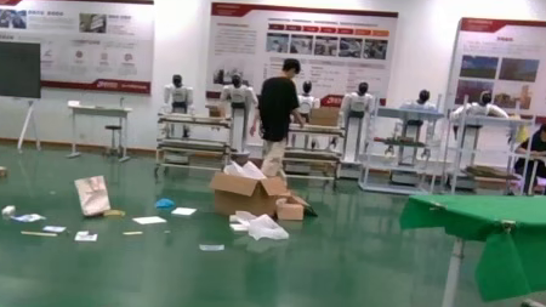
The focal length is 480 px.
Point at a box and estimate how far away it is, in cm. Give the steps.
Location: (237, 193)
Opposite edges: (214, 193), (277, 198)
Size in pixels = √((277 − 214)² + (198 − 193)²) = 63 px
Actual size ≈ 57.6 cm
Depth = focal length × actual size ÷ size in pixels = 480 × 57.6 ÷ 63 = 438.9 cm
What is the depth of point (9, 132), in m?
6.98
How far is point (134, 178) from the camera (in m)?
5.50
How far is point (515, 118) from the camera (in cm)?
509.3
